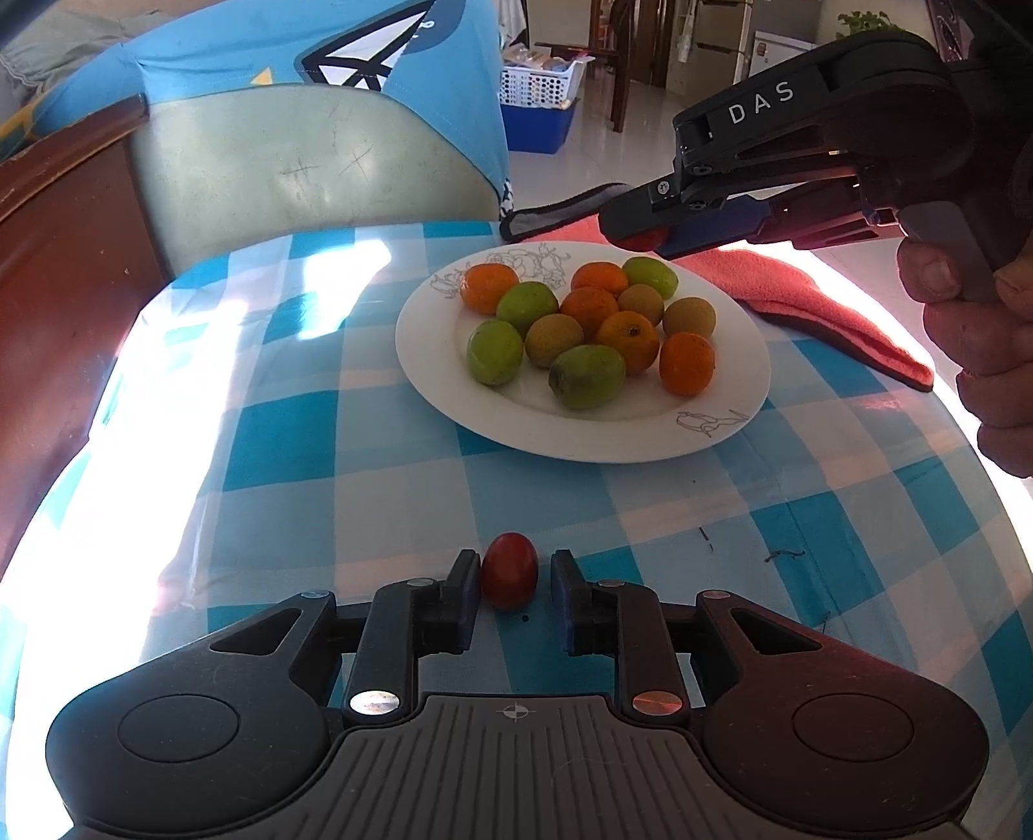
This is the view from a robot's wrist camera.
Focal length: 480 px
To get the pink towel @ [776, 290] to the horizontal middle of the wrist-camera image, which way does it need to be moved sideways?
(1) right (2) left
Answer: 2
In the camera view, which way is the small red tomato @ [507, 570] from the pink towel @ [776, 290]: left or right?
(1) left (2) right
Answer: 1
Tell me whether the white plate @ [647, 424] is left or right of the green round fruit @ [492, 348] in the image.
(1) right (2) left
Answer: 1
